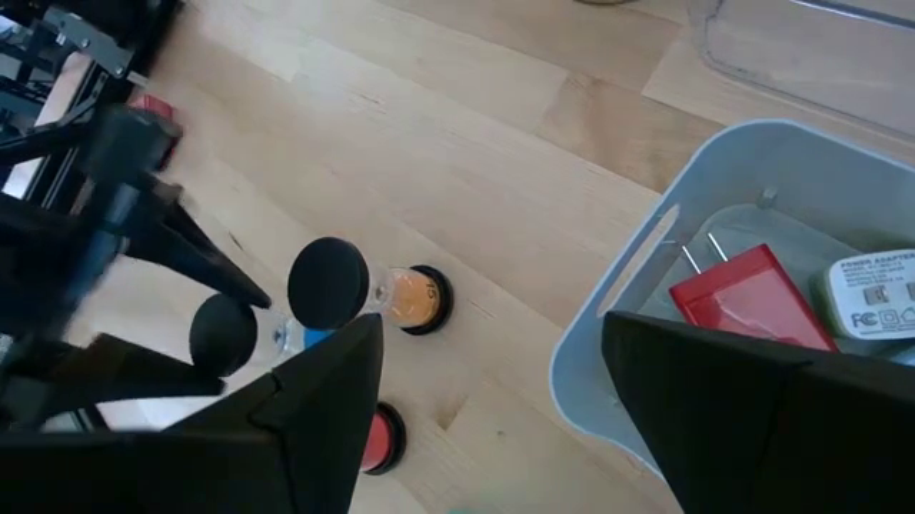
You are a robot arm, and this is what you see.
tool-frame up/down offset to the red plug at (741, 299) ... 3 cm down.
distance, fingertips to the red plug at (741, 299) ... 15 cm.
